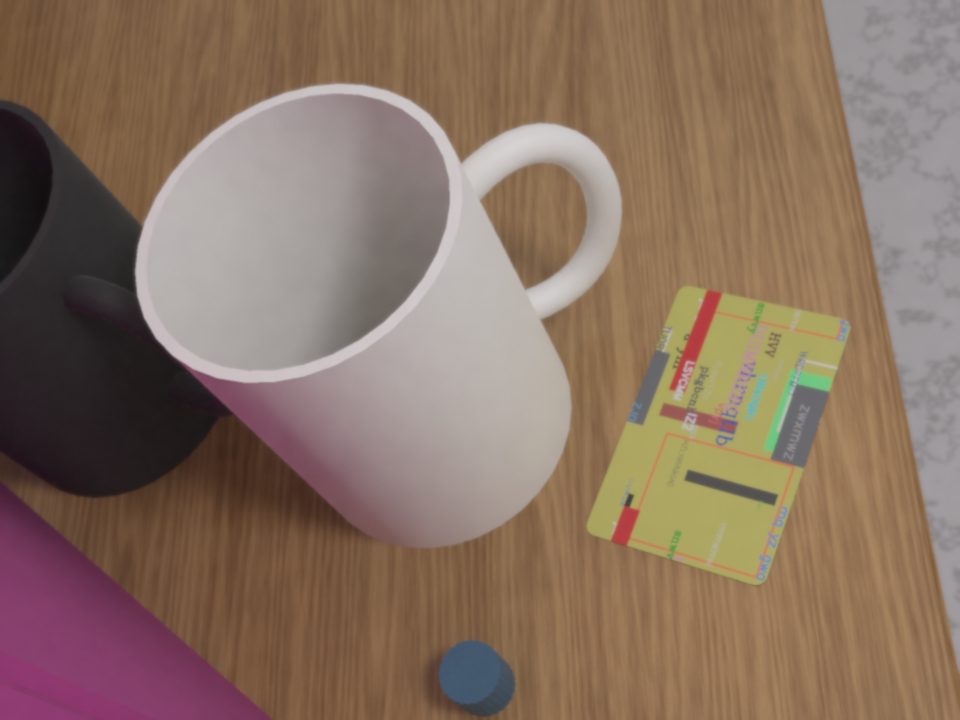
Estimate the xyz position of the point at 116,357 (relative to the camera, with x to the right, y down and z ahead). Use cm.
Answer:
(-10.8, -0.1, 37.9)

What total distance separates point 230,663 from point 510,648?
8.8cm

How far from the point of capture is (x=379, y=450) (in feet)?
1.063

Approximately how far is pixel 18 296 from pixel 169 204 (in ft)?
0.168

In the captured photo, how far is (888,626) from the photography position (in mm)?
336

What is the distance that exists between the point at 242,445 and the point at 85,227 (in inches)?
3.80

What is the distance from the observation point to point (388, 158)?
0.347 m

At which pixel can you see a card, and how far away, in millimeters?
(720, 433), 374 millimeters

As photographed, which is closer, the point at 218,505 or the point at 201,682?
the point at 201,682

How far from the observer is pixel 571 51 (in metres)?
0.459

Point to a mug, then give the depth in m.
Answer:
(68, 358), 0.365 m

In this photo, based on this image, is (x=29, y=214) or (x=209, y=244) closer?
(x=209, y=244)

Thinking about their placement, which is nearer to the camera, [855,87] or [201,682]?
[201,682]

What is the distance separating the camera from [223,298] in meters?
0.355

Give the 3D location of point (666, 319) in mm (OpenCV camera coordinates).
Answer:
(58, -13, 397)

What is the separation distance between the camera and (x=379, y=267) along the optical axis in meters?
0.397

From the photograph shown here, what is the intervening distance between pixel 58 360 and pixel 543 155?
5.93 inches

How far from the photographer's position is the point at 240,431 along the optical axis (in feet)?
1.392

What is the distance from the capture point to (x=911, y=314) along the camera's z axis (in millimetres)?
1168
